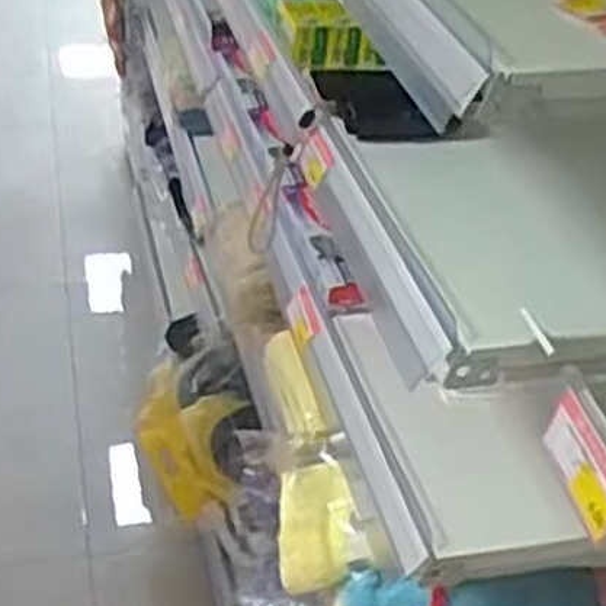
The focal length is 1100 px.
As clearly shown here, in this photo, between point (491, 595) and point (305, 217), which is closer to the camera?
point (491, 595)

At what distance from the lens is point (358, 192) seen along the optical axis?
3.382ft

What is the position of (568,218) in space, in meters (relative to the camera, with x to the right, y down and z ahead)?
(0.253, -0.081, 1.051)

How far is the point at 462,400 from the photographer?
99.7cm

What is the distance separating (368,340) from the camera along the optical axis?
3.519ft

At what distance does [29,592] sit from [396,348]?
1.057 metres

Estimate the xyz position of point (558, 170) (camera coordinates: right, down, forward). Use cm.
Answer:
(23.6, -12.2, 101.5)

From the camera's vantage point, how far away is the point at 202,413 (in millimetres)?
1736

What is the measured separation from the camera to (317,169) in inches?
39.79

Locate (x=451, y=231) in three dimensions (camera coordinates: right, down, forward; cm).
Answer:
(14.3, -6.9, 106.3)

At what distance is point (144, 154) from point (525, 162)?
5.035 ft

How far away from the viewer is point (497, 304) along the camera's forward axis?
1112mm

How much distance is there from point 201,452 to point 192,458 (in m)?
0.022

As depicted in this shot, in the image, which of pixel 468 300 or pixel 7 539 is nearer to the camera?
pixel 468 300

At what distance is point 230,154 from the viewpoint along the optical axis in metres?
1.475

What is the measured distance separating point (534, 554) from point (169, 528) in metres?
0.988

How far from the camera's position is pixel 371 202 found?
1038mm

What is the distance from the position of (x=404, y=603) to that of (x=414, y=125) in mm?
417

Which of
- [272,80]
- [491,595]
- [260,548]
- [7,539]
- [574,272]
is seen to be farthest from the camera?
[7,539]

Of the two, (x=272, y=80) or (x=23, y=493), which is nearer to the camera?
(x=272, y=80)

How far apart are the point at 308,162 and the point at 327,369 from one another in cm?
21.4

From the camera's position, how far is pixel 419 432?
1019mm

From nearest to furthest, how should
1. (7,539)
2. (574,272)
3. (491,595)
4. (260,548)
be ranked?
(491,595)
(574,272)
(260,548)
(7,539)
